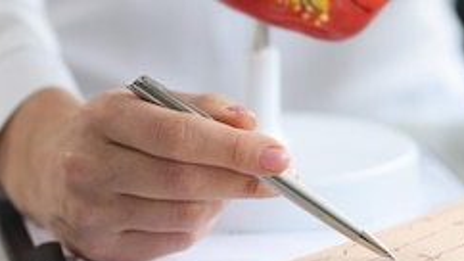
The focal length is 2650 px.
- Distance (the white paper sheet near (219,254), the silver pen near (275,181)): 9 cm
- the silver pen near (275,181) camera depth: 103 cm
